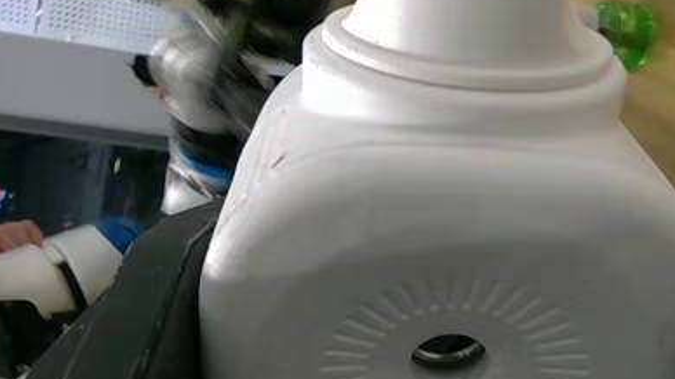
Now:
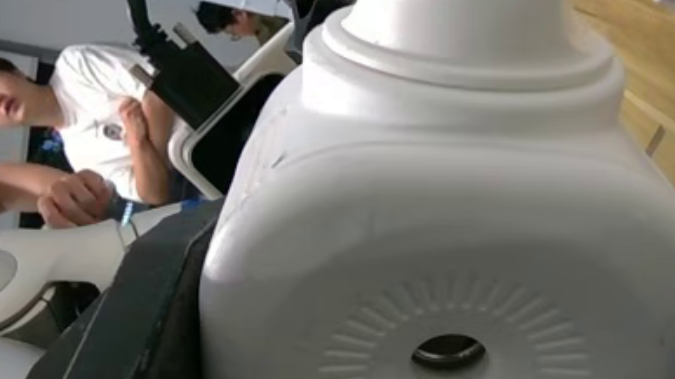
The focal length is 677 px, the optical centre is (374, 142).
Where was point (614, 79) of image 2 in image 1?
on the gripper
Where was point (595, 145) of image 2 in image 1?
on the gripper
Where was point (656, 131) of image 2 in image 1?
hidden
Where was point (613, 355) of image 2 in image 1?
on the gripper
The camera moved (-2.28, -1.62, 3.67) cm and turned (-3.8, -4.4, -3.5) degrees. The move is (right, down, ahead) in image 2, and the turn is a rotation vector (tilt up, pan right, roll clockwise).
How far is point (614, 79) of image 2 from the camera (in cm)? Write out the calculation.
In image 1: it moves with the camera, so can't triangulate
Depth ≈ 7.3 cm
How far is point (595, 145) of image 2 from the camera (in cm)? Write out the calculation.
In image 1: it moves with the camera, so can't triangulate
Depth ≈ 7.0 cm
